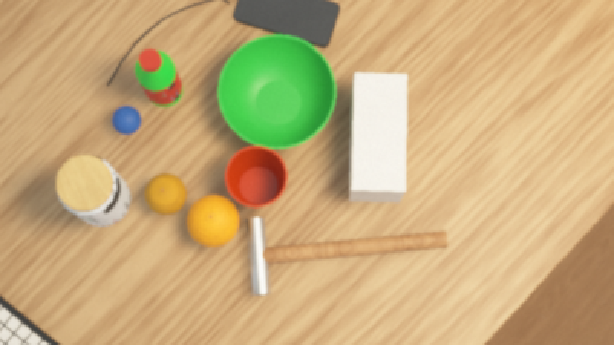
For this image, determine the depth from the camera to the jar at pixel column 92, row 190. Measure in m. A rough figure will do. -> 1.4
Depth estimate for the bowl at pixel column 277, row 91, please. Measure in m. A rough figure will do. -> 1.6
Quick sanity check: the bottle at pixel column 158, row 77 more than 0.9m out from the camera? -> yes
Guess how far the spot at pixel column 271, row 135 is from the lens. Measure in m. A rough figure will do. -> 1.5
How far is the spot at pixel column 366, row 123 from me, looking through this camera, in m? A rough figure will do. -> 1.5
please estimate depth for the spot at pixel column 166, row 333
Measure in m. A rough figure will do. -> 1.5
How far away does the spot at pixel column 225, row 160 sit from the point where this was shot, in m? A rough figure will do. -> 1.5
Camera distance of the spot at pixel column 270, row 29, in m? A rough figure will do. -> 1.6
